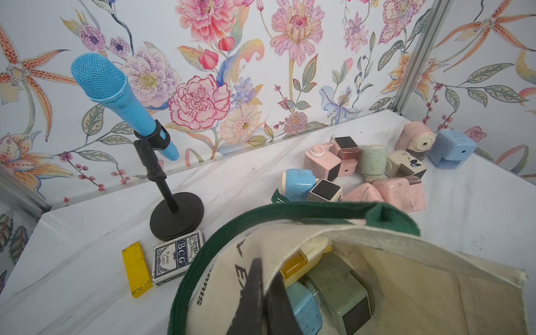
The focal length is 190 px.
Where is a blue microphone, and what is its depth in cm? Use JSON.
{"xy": [116, 95], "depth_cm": 22.8}
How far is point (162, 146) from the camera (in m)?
0.338
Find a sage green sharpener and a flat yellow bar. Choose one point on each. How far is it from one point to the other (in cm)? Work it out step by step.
Sage green sharpener: pixel (339, 292), depth ≈ 23.9 cm
Flat yellow bar: pixel (136, 270), depth ≈ 32.9 cm
Offset across the image ≈ 32.1 cm
Depth offset = 32.9 − 23.9 = 9.0 cm
Total distance = √(offset across the image² + depth offset²) = √(32.1² + 9.0²) = 33.3 cm
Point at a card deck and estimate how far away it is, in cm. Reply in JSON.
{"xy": [176, 255], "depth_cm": 33.9}
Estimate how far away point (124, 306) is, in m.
0.302
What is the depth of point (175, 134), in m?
0.493
